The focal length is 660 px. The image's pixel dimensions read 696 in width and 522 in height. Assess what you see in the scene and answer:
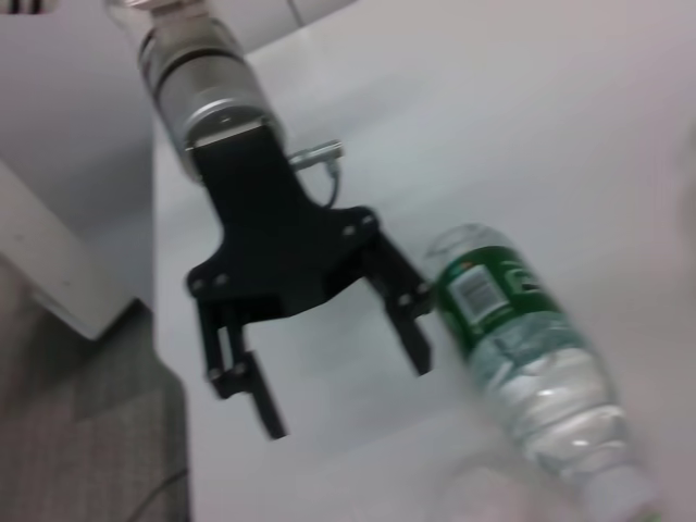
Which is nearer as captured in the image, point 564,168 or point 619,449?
point 619,449

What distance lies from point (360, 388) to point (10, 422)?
1.609 meters

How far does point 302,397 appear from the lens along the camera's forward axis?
0.416 metres

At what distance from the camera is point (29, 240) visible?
1523 mm

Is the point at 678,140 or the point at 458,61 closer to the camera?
the point at 678,140

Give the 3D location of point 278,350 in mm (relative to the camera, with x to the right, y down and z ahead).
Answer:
(-52, 60, 449)

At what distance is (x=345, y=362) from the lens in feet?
1.384

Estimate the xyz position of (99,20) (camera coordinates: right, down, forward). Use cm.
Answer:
(-27.3, -25.9, 71.1)

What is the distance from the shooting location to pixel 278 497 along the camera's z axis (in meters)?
0.375

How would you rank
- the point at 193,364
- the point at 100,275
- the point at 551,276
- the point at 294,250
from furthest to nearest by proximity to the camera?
the point at 100,275, the point at 193,364, the point at 551,276, the point at 294,250

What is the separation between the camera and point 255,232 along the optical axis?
0.281 m

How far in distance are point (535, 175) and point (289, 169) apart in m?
0.236

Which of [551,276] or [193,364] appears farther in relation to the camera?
[193,364]

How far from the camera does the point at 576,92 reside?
51.6cm

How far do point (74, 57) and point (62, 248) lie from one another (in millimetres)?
951

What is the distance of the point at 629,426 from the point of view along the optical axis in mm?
330

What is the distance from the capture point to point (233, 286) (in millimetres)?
268

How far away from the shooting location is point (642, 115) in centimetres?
47.4

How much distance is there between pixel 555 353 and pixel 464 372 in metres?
0.086

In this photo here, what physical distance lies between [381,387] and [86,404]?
4.735 feet

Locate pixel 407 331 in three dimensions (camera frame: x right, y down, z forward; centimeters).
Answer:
(2.2, 2.8, 27.2)

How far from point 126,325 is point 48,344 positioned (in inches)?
10.33

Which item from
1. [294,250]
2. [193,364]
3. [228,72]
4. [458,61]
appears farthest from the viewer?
[458,61]
